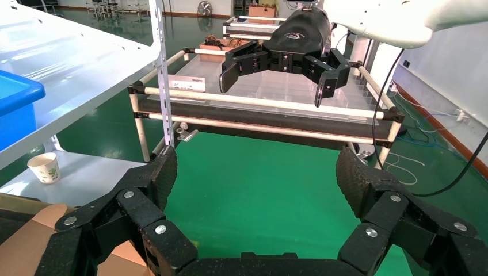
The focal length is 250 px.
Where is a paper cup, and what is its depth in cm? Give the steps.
Pixel: (45, 168)
Edge pixels: (40, 155), (48, 183)
Span in pixels = sqrt((48 - 40)^2 + (183 - 155)^2) = 29 px
Physical span ≈ 9.3 cm
Depth = focal length * physical span / span in pixels = 250 * 9.3 / 29 = 80.2 cm
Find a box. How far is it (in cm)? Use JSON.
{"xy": [29, 236], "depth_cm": 40.2}
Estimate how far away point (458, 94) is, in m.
2.339
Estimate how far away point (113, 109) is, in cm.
260.5
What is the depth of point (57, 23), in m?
0.619
